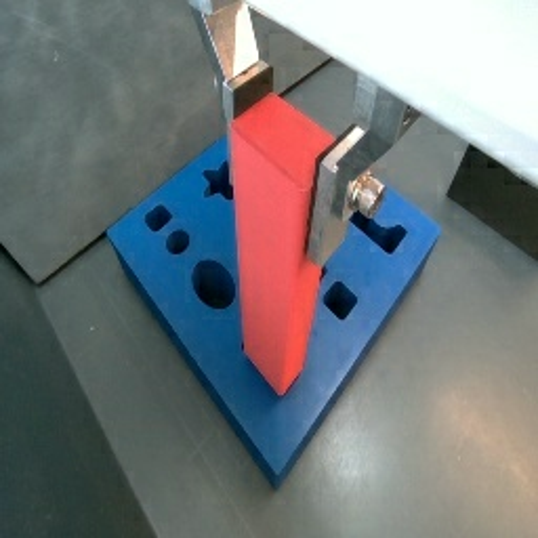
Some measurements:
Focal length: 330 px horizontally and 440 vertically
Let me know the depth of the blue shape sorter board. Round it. It's roughly 33 centimeters from the lens.
